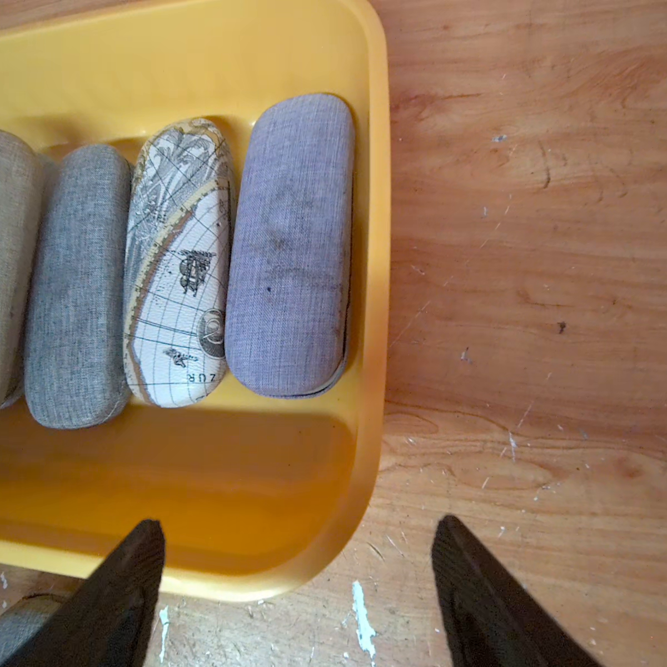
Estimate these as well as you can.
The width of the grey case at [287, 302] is 6.0 cm.
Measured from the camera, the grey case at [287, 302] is 17.7 cm away.
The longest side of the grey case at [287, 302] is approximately 15.3 cm.
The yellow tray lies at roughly 20.0 cm from the camera.
